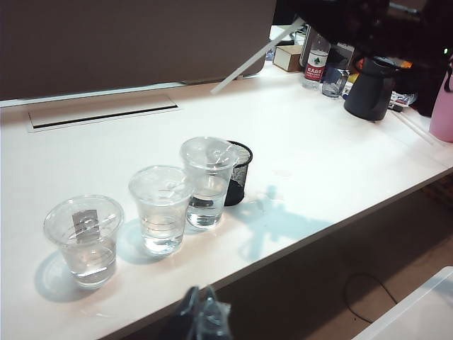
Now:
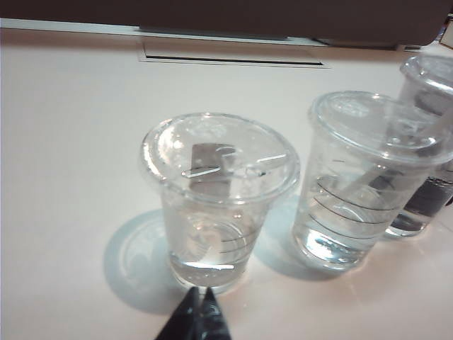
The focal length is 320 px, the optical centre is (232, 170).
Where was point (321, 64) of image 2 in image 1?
[177, 106]
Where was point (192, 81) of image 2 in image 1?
[74, 144]
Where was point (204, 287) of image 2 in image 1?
[94, 283]
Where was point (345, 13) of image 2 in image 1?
[190, 61]
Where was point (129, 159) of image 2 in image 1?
[36, 219]
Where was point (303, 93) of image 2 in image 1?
[160, 138]
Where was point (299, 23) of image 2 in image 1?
[156, 74]
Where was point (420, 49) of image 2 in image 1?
[255, 75]
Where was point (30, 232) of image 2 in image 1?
out of view
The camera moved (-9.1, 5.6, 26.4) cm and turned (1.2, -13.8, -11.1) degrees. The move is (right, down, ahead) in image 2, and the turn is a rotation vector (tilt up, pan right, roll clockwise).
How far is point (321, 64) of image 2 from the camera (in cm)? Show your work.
Match in image 1: (177, 106)
Lens distortion: small
Corrected for the turn = (177, 106) rotated by (-1.2, 13.8, 11.1) degrees = (267, 112)
Disparity in x = 267 - 321 = -54 px
Pixels from centre = 267 - 232 = 35 px
Depth = (focal length * move right - pixels from centre * move ahead) / disparity = (320 * (-9.1) - 35 * 26.4) / (-54) = (-2912 - 924) / (-54) = -3836 / (-54) = 71.0 cm
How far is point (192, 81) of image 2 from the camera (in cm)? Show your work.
Match in image 1: (74, 144)
Lens distortion: small
Corrected for the turn = (74, 144) rotated by (-1.2, 13.8, 11.1) degrees = (167, 132)
Disparity in y = 132 - 81 = 51 px
Pixels from centre = 132 - 170 = -38 px
Depth = (focal length * move down - pixels from centre * move ahead) / disparity = (320 * 5.6 - (-38) * 26.4) / 51 = (1792 - (-1003.2)) / 51 = 2795.2 / 51 = 54.8 cm
